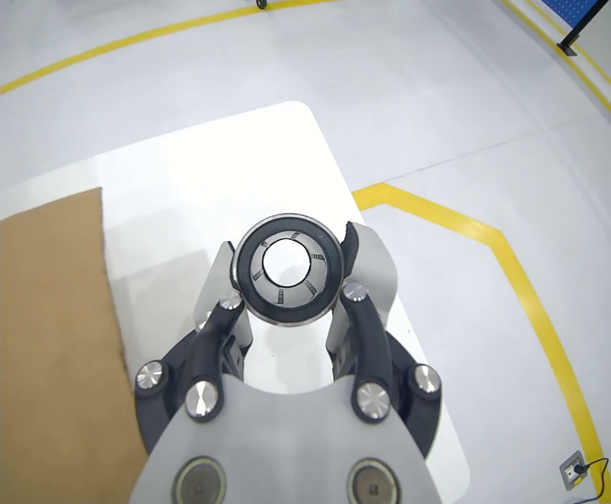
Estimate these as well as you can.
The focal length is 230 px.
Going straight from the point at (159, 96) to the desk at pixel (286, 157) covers 1.271 m.
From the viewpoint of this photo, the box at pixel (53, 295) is 0.120 m away.
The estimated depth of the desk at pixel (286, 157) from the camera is 0.343 m.
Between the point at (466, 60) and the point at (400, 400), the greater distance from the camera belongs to the point at (466, 60).
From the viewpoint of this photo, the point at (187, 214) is 0.314 m away.
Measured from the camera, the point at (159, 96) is 1.166 m away.
